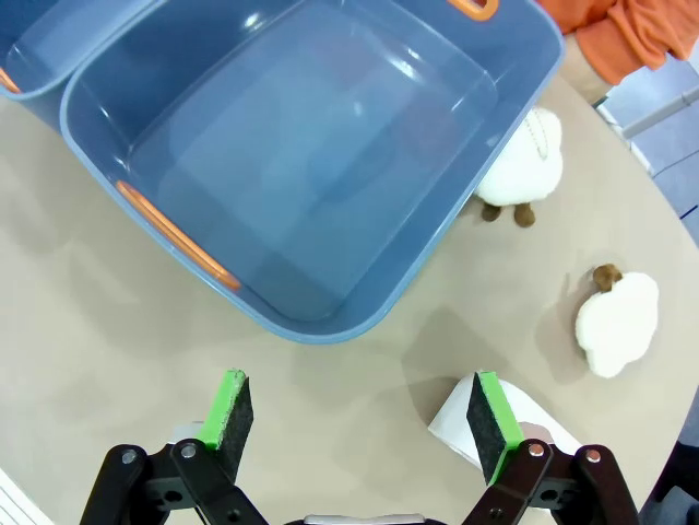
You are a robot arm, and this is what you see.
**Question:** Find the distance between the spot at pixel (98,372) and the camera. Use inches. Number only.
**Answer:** 8.8

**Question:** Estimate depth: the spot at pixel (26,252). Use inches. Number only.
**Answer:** 8.8

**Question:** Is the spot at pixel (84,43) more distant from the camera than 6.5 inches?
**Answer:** yes

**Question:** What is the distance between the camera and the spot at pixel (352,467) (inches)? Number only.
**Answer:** 9.6

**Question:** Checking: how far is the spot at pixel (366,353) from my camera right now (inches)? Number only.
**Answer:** 10.1

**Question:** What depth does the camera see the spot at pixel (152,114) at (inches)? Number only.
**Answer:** 9.3

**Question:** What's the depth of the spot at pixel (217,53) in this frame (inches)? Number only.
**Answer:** 9.7

